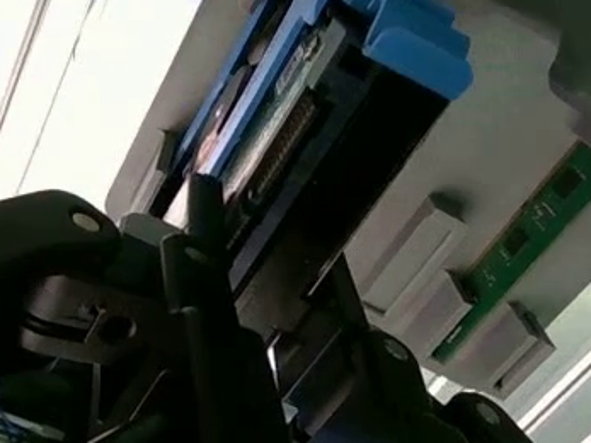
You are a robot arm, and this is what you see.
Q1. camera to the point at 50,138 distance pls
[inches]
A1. 10.8 inches.

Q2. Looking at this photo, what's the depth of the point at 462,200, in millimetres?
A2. 292 millimetres.

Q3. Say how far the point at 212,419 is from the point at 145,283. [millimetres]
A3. 40 millimetres.

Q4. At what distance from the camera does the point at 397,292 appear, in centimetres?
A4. 30.2 centimetres.

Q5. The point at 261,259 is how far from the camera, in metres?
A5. 0.134 metres.

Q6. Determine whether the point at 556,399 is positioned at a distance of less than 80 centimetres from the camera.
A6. Yes.

